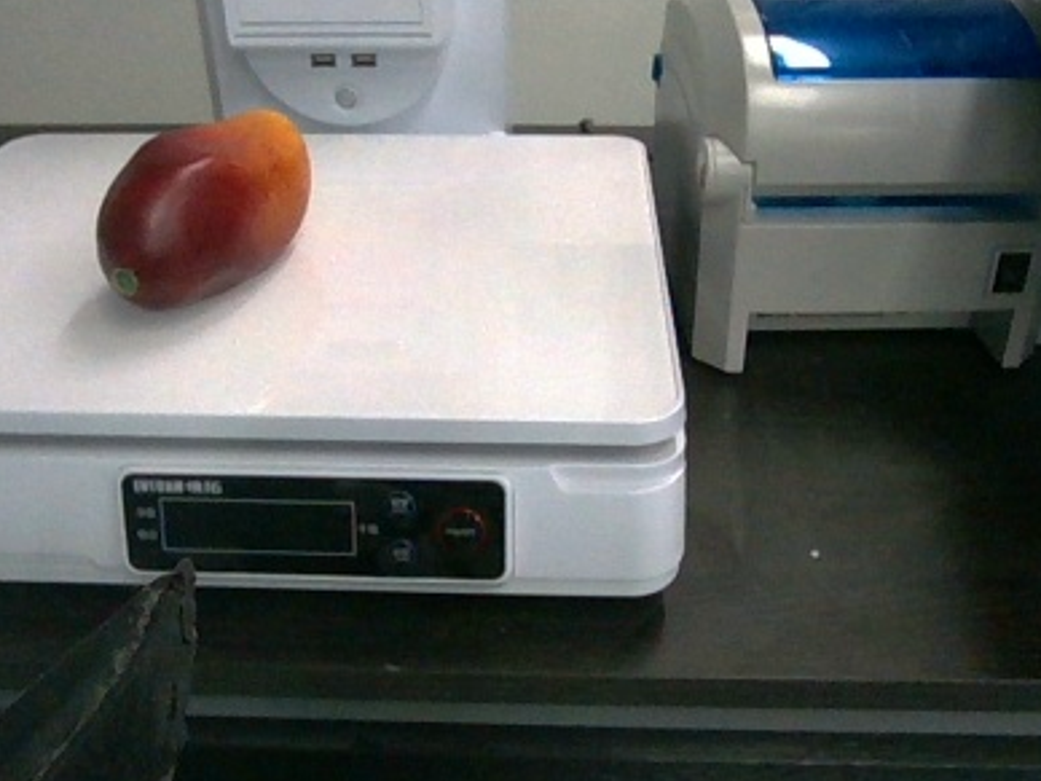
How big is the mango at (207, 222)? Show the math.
Real span ≈ 6.8 cm
Opposite edges: (185, 127), (224, 291)
Span in the image = √((224 - 185)² + (291 - 127)²) = 169 px
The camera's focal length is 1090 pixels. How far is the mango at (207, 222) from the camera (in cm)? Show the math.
Depth = focal length × real span / span in the image = 1090 × 6.8 / 169 = 43.9 cm
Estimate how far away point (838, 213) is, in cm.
50.7
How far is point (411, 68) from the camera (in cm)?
64.4
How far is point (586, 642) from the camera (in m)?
0.39
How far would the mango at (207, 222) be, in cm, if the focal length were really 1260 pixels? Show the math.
Depth = focal length × real span / span in the image = 1260 × 6.8 / 169 = 50.7 cm
